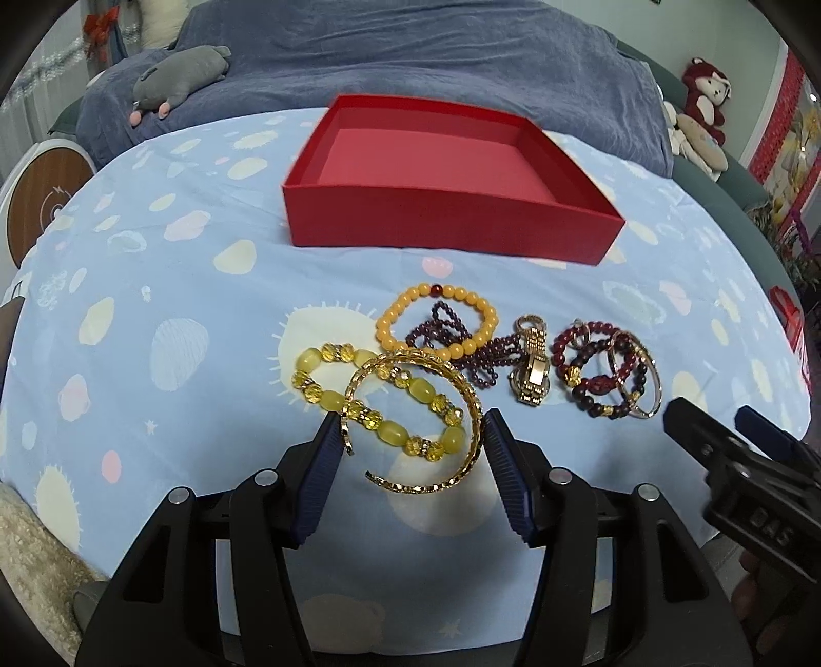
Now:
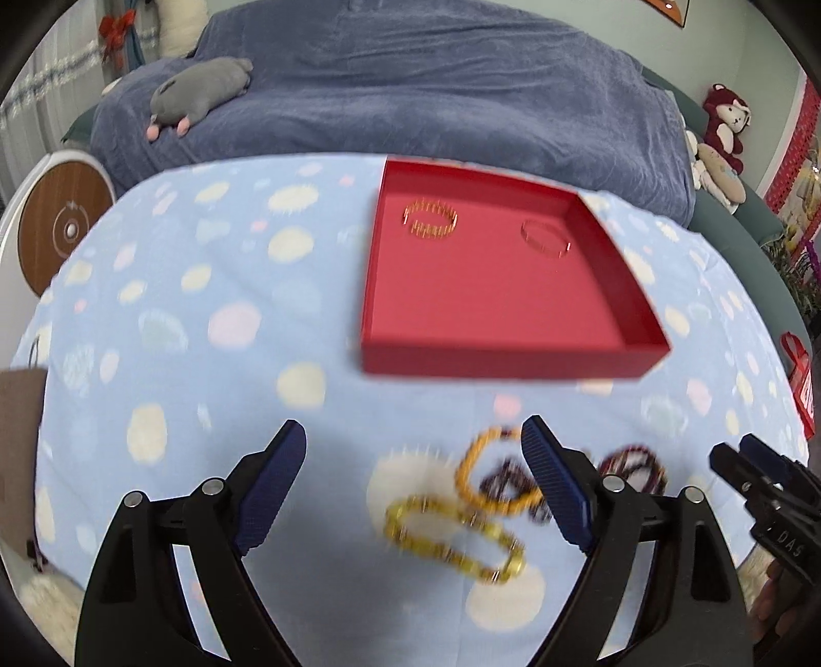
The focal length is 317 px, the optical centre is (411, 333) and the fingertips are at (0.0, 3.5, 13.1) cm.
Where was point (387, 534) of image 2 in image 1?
[294, 385]
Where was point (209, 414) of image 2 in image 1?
[150, 291]
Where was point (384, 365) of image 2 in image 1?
[310, 230]
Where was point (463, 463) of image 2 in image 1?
[387, 313]
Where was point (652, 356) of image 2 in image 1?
[600, 226]
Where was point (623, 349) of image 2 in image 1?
[560, 206]
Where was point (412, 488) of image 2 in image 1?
[328, 339]
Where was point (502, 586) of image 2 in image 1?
[435, 464]
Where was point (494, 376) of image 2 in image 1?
[427, 247]
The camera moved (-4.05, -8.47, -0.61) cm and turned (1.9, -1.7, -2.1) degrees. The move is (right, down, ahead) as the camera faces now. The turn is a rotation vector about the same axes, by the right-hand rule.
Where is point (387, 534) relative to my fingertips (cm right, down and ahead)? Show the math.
Same point in image 1: (294, 385)
Lens distortion: too large to triangulate
Estimated depth ≈ 15.3 cm
Right of the camera ≈ -1.3 cm
Down from the camera ≈ 11.3 cm
Offset = (right, down, depth) - fingertips = (-1.3, 11.3, 15.3) - (0.0, 3.5, 13.1) = (-1.3, 7.8, 2.2) cm
Would the fingertips close on that exact spot? no
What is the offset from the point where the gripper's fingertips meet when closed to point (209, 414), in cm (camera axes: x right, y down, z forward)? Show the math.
Same point in image 1: (150, 291)
Lens distortion: too large to triangulate
Estimated depth ≈ 17.8 cm
Right of the camera ≈ -13.7 cm
Down from the camera ≈ 5.5 cm
Offset = (right, down, depth) - fingertips = (-13.7, 5.5, 17.8) - (0.0, 3.5, 13.1) = (-13.7, 2.0, 4.7) cm
Would the fingertips close on that exact spot? no
